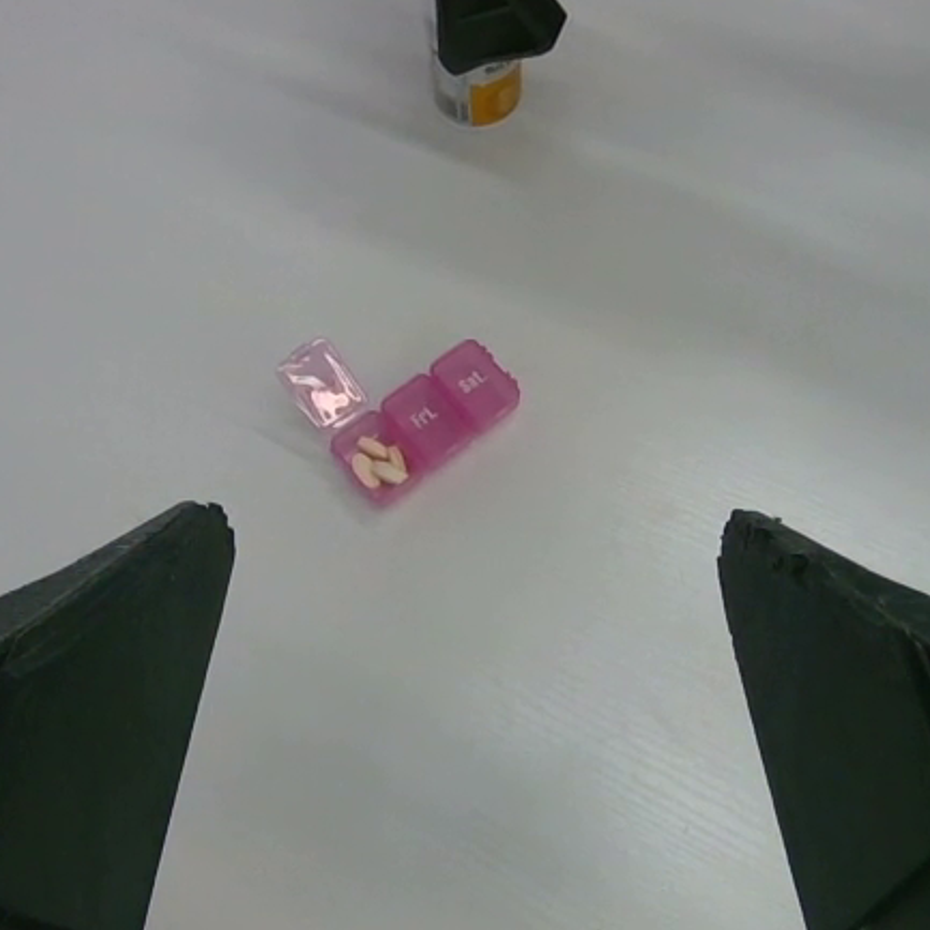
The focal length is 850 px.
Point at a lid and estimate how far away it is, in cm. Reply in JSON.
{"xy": [314, 374], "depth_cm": 37.6}
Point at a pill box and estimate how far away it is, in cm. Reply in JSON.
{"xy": [391, 445], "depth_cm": 38.5}
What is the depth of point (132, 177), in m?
0.47
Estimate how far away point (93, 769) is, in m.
0.10
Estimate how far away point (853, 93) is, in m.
0.48
